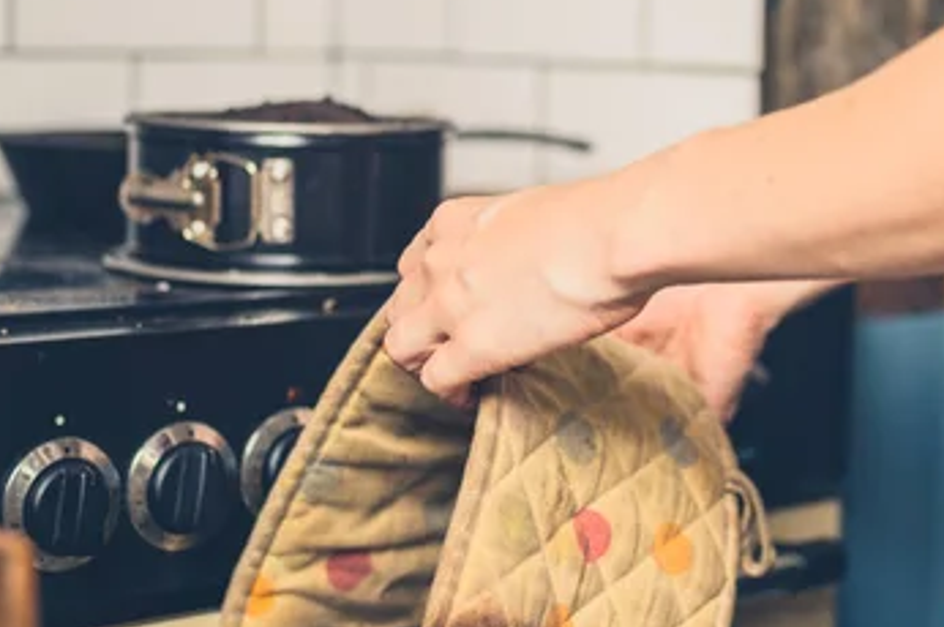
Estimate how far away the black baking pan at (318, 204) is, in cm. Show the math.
Opposite edges: (126, 147), (591, 147)
Actual size ≈ 25.5 cm
Size in the image = 591 − 126 = 465 px
Focal length ≈ 2100 px
Depth = focal length × actual size / size in the image = 2100 × 25.5 / 465 = 115.2 cm
